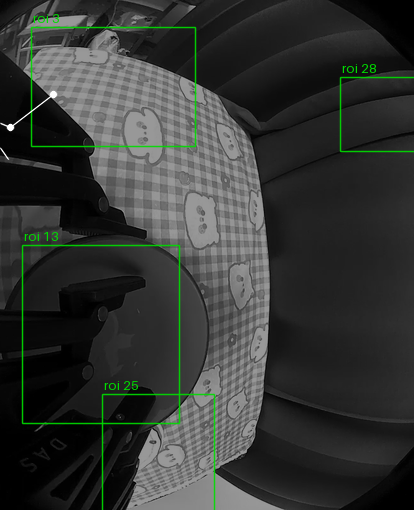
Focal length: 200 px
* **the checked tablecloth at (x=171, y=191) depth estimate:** 302 mm.
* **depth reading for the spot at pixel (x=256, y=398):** 429 mm.
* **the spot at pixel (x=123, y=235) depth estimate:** 98 mm.
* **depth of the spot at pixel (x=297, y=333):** 382 mm.
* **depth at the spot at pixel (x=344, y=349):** 272 mm.
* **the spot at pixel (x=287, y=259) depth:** 410 mm.
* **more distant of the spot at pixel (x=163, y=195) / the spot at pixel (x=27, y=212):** The spot at pixel (x=163, y=195).
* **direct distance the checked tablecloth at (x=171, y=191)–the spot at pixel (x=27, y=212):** 219 mm.
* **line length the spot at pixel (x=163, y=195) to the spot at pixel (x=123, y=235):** 213 mm.
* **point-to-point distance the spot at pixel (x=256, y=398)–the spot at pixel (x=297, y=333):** 239 mm.
